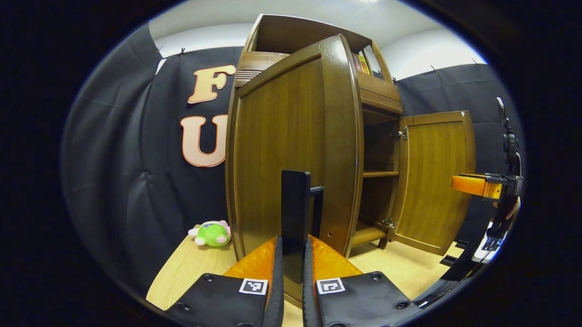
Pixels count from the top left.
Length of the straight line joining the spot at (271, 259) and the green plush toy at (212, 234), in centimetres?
57.3 cm

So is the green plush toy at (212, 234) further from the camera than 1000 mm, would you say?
no

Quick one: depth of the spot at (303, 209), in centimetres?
11.0 cm

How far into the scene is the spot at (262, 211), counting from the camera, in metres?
0.244 m

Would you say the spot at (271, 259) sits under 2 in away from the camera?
no

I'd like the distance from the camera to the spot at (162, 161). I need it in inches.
25.1 in

